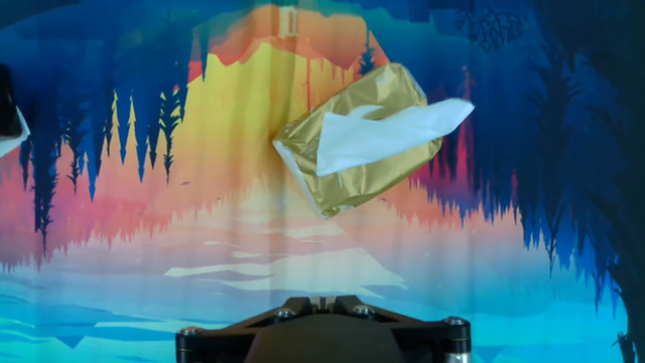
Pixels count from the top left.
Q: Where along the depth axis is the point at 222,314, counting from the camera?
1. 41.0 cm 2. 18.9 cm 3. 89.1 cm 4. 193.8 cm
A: 1
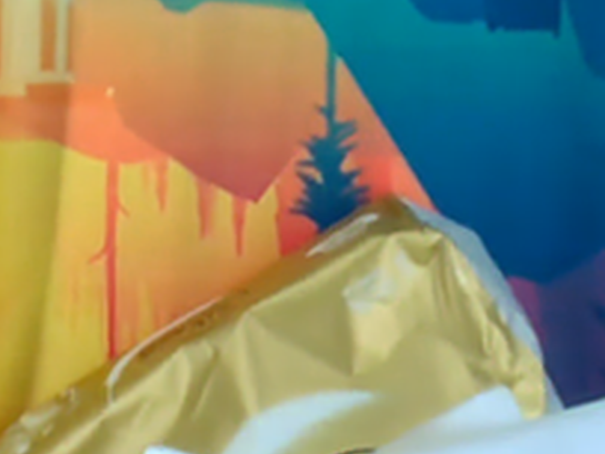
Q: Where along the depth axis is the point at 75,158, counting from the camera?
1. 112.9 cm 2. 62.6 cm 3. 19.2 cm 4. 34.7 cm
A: 4
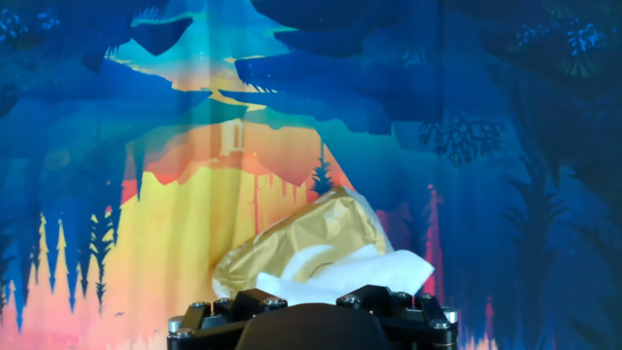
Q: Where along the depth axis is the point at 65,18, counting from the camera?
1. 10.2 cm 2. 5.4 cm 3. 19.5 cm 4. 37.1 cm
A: 4
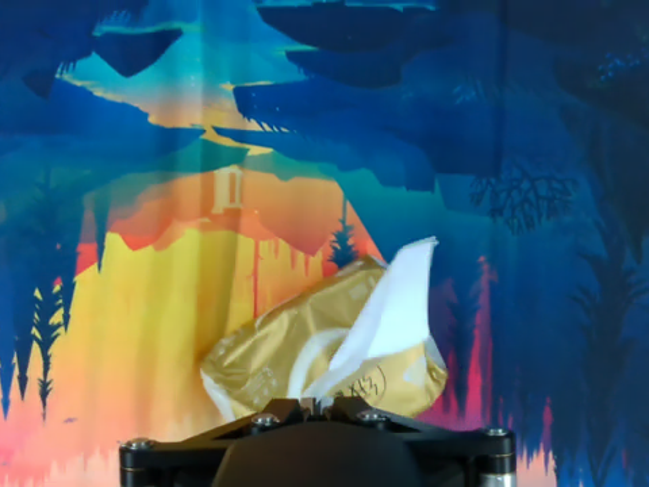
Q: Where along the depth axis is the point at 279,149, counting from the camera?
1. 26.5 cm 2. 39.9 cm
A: 2
